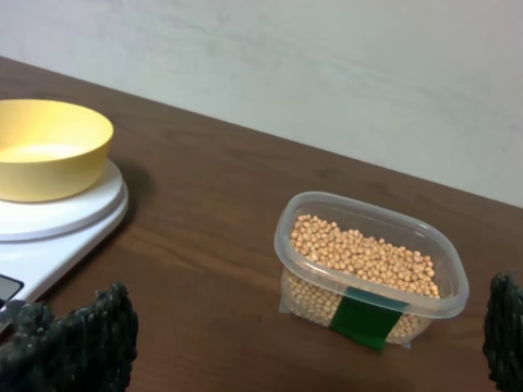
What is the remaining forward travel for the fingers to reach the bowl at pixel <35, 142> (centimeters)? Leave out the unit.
24.6

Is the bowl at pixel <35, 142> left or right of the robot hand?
left

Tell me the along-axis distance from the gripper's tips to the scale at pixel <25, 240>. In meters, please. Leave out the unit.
0.153

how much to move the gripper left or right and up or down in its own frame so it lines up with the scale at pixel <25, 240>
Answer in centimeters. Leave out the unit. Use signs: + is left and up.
(21.2, -7.0)

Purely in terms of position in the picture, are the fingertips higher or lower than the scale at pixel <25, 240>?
lower

